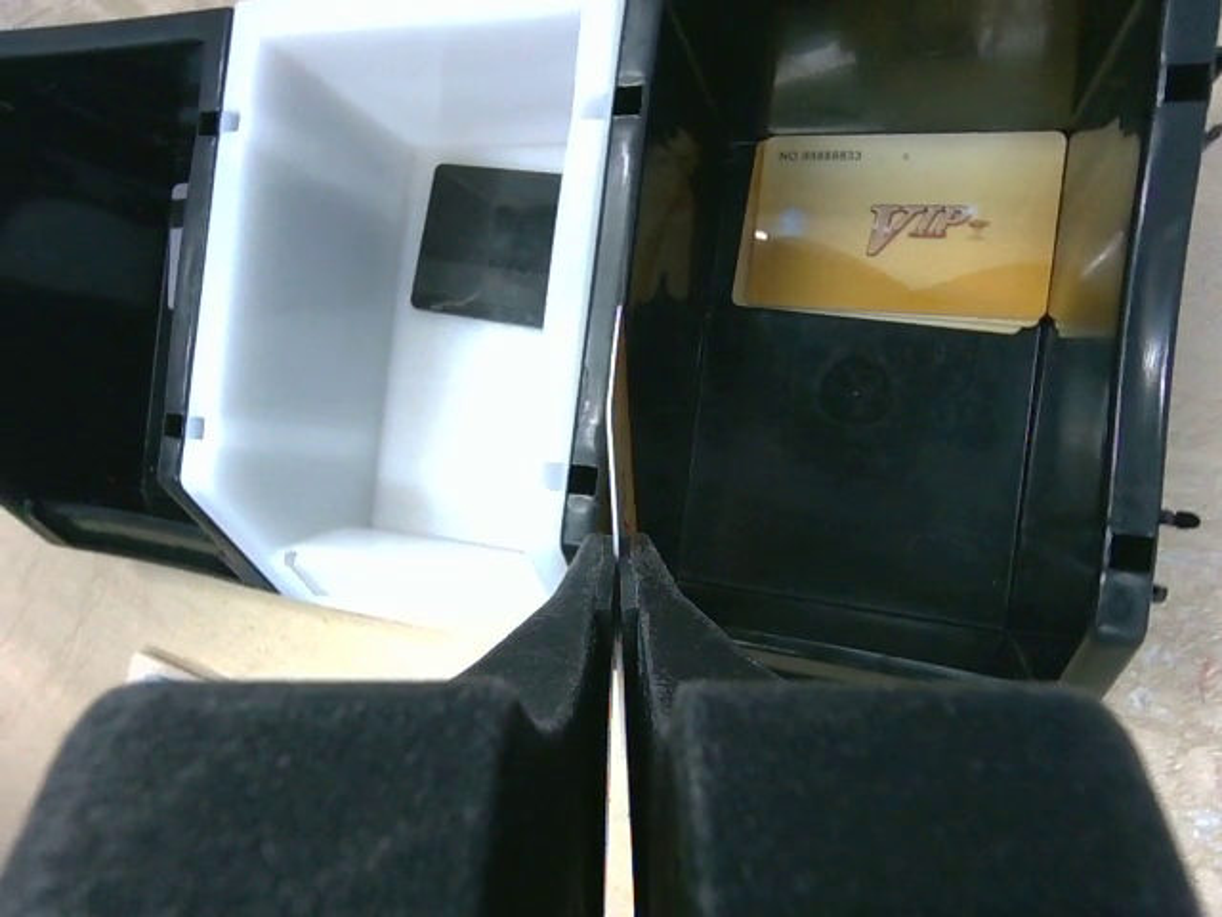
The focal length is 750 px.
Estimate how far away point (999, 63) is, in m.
0.192
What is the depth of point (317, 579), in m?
0.243
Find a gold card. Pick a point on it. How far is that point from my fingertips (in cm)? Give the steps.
Where the fingertips would meet: at (617, 548), depth ≈ 15.0 cm
Gold card: at (905, 228), depth ≈ 22.3 cm
Ahead = object depth - fingertip depth = 22.3 - 15.0 = 7.3 cm
Right of the fingertips ≈ 8.5 cm
Down from the fingertips ≈ -8.8 cm
Distance = √(ahead² + right² + down²) = √(7.3² + 8.5² + (-8.8)²) = 14.2 cm
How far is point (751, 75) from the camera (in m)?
0.209
